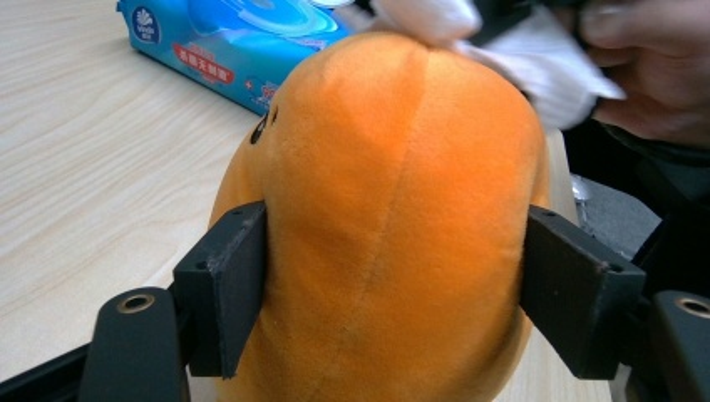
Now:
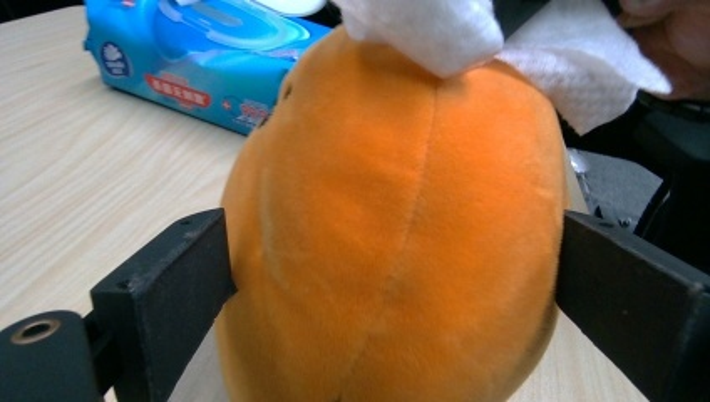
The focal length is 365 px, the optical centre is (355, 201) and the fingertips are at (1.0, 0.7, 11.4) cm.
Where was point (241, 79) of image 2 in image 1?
[267, 62]
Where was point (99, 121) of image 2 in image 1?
[123, 82]
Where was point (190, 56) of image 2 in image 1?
[220, 32]
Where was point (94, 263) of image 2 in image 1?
[106, 218]
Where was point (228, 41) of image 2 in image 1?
[259, 22]
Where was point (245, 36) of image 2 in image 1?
[275, 19]
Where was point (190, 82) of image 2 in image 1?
[216, 58]
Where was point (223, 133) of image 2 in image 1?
[241, 111]
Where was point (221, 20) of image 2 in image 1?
[255, 2]
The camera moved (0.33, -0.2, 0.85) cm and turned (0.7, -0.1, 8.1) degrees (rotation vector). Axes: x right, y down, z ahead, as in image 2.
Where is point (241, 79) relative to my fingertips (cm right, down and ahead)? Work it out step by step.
Match in image 1: (267, 62)
Lens distortion: small
Corrected for the turn = (267, 62) rotated by (-0.7, 0.1, -8.1) degrees = (250, 81)
Shift in x = 250 - 241 = 9 px, too small to triangulate
Depth ≈ 24.4 cm
Right of the camera = (x - centre x) · depth / focal length = (241 - 355) · 24.4 / 365 = -7.6 cm
Down from the camera = (y - centre y) · depth / focal length = (79 - 201) · 24.4 / 365 = -8.2 cm
Offset = (right, down, depth) - fingertips = (-7.6, -8.2, 24.4) - (1.0, 0.7, 11.4) = (-8.6, -8.9, 13.0) cm
Would the fingertips close on that exact spot? no
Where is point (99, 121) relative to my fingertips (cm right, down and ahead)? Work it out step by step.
Match in image 1: (123, 82)
Lens distortion: small
Corrected for the turn = (123, 82) rotated by (-0.7, 0.1, -8.1) degrees = (111, 121)
Shift in x = 111 - 99 = 12 px
Pixels from centre = 111 - 355 = -244 px
Depth = (focal length · move right - pixels from centre · move ahead) / shift = (365 · 0.33 - (-244) · 0.85) / 12 = (120.45 - (-207.4)) / 12 = 327.85 / 12 = 27.3 cm
Right of the camera ≈ -19.4 cm
Down from the camera ≈ -6.0 cm
Offset = (right, down, depth) - fingertips = (-19.4, -6.0, 27.3) - (1.0, 0.7, 11.4) = (-20.4, -6.7, 15.9) cm
Would the fingertips close on that exact spot? no
